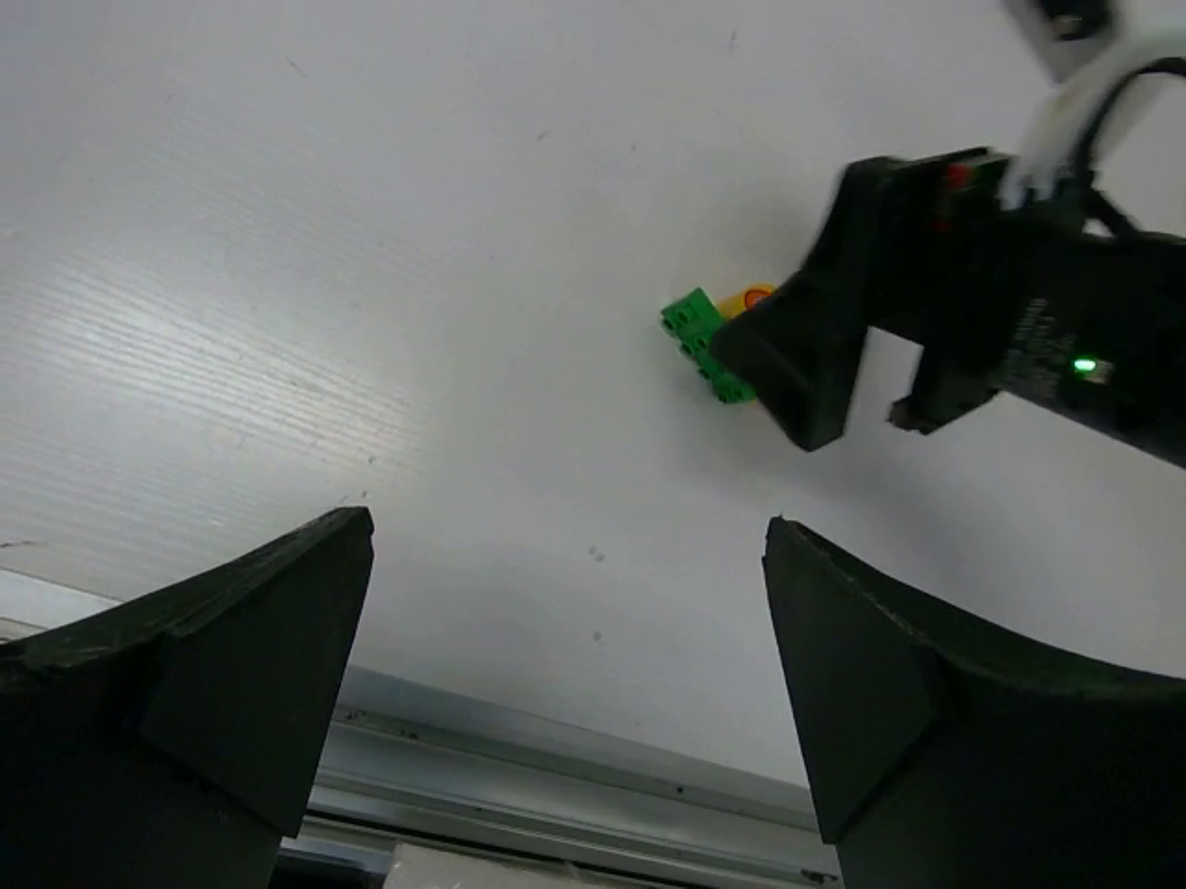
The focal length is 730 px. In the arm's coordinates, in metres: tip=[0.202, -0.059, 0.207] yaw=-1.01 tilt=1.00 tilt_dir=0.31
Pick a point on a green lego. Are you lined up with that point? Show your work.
Green lego: pixel (690, 319)
Spot straight below the gripper: (427, 516)
Gap right in the image ≈ 0.121 m
Gap up in the image ≈ 0.097 m
Image right, in the arm's axes = (cos(yaw), sin(yaw)) = (cos(-1.01), sin(-1.01)) = (0.532, -0.847)
Image up, in the arm's axes = (-sin(yaw), cos(yaw)) = (0.847, 0.532)
Move = gap right * image right + gap up * image up = 0.121 * (0.532, -0.847) + 0.097 * (0.847, 0.532) = (0.147, -0.051) m
New position = tip + move = (0.202, -0.059) + (0.147, -0.051) = (0.349, -0.110) m
Distance to move = sqrt(0.147^2 + (-0.051)^2) = 0.156 m
Lined up (within 0.02 m)? 0.156 >= 0.02, so no
